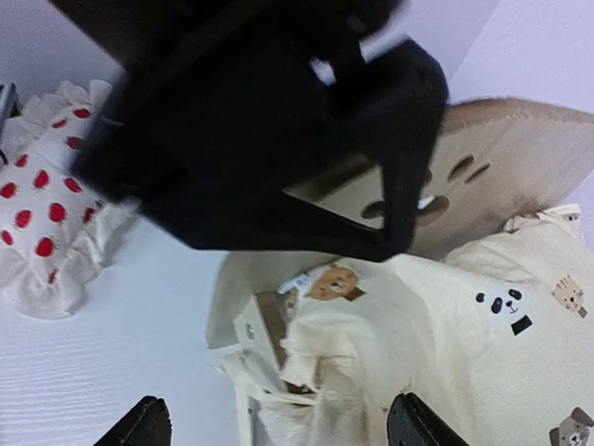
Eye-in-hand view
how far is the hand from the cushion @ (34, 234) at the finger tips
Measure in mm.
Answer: 274 mm
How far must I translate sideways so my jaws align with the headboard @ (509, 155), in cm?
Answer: right: 12.0 cm
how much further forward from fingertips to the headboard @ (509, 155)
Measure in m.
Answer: 0.100 m
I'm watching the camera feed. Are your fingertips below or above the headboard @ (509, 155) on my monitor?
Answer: below
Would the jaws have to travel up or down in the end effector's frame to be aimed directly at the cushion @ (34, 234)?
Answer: down
